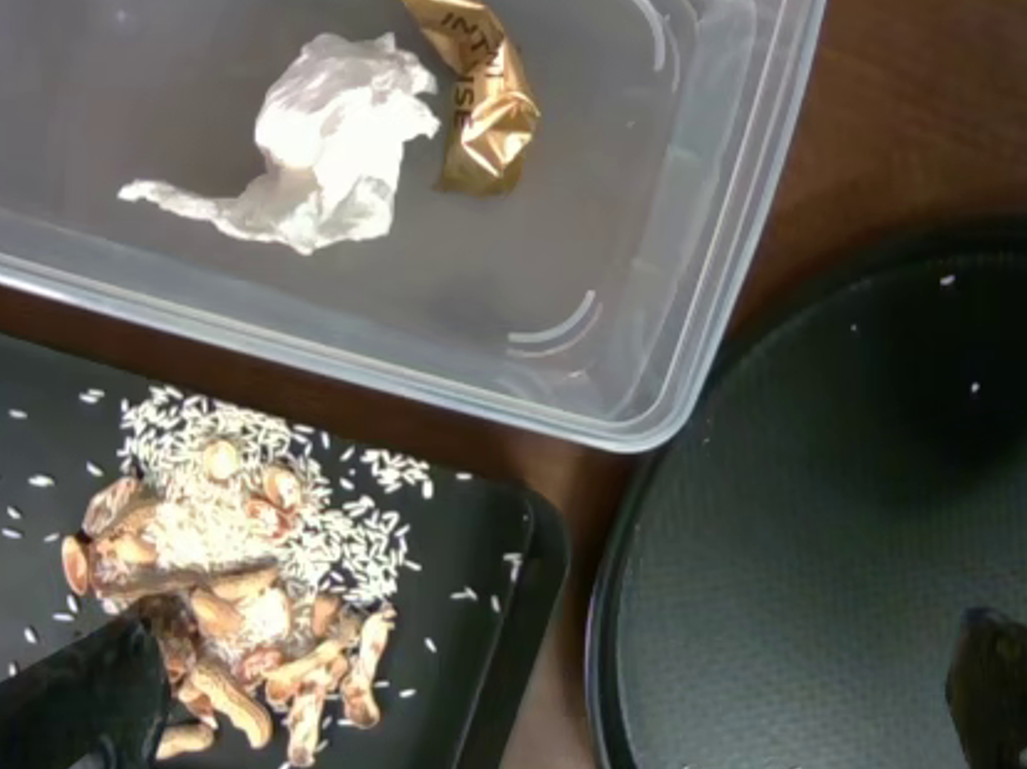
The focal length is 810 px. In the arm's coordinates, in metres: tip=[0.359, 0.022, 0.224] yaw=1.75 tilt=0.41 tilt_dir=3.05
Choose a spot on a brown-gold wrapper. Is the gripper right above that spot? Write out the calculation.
Brown-gold wrapper: at (494, 100)
Where the gripper would land: (494, 419)
Gap right in the picture: about -0.001 m
Gap up in the picture: about 0.117 m
Picture right, in the arm's axes = (cos(yaw), sin(yaw)) = (cos(1.75), sin(1.75)) = (-0.178, 0.984)
Picture up, in the arm's axes = (-sin(yaw), cos(yaw)) = (-0.984, -0.178)
Move = gap right * picture right + gap up * picture up = -0.001 * (-0.178, 0.984) + 0.117 * (-0.984, -0.178) = (-0.115, -0.022) m
Goal = tip + move = (0.359, 0.022) + (-0.115, -0.022) = (0.244, 0.000) m
Length of the move = sqrt((-0.115)^2 + (-0.022)^2) = 0.117 m
Lined up (within 0.02 m)? 0.117 >= 0.02, so no
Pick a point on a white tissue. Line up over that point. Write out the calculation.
White tissue: at (341, 120)
Where the gripper would land: (494, 419)
Gap right in the picture: about -0.051 m
Gap up in the picture: about 0.104 m
Picture right, in the arm's axes = (cos(yaw), sin(yaw)) = (cos(1.75), sin(1.75)) = (-0.178, 0.984)
Picture up, in the arm's axes = (-sin(yaw), cos(yaw)) = (-0.984, -0.178)
Move = gap right * picture right + gap up * picture up = -0.051 * (-0.178, 0.984) + 0.104 * (-0.984, -0.178) = (-0.093, -0.069) m
Goal = tip + move = (0.359, 0.022) + (-0.093, -0.069) = (0.266, -0.047) m
Length of the move = sqrt((-0.093)^2 + (-0.069)^2) = 0.116 m
Lined up already (within 0.02 m)? 0.116 >= 0.02, so no
